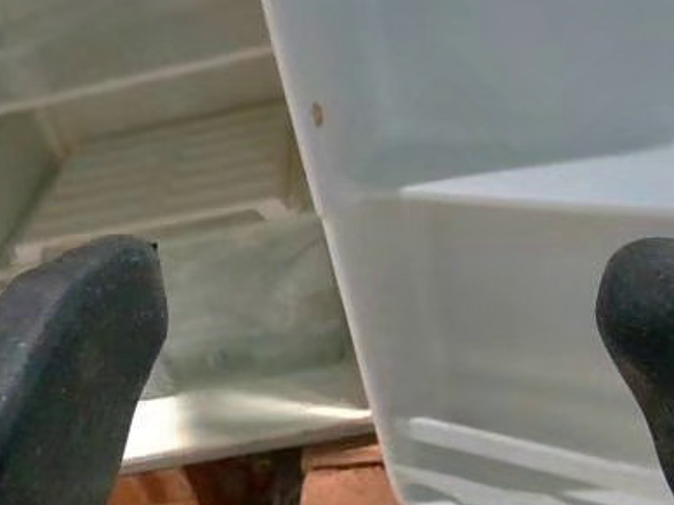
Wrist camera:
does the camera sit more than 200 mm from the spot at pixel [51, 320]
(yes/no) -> No.
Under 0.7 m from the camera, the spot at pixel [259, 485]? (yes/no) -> No.
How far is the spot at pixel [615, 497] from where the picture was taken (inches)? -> The depth is 21.7 in.
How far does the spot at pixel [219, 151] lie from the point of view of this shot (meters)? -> Roughly 0.834 m from the viewpoint.
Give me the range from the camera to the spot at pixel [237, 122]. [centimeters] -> Its depth is about 88.5 cm.
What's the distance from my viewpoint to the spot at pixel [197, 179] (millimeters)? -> Roughly 791 mm from the viewpoint.
